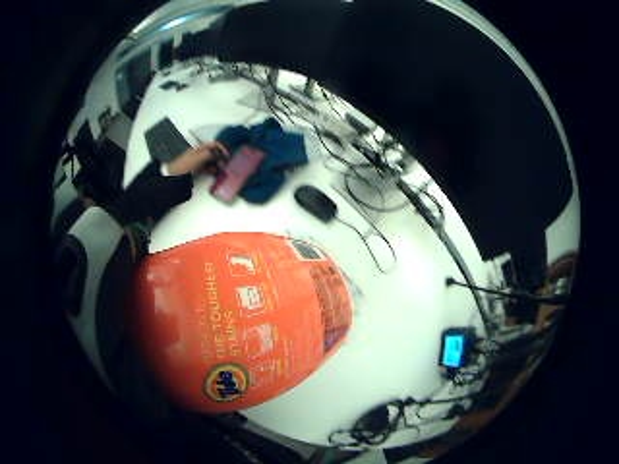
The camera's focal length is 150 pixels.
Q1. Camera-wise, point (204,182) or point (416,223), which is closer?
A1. Point (204,182).

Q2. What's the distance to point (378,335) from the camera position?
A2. 25.7 cm.

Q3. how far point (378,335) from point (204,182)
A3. 55.1 cm.

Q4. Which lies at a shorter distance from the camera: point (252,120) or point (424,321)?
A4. Point (424,321).

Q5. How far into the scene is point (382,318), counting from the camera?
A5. 27.4 cm.

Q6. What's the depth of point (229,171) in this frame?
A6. 29.4 cm.

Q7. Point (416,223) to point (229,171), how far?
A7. 52.5 cm.

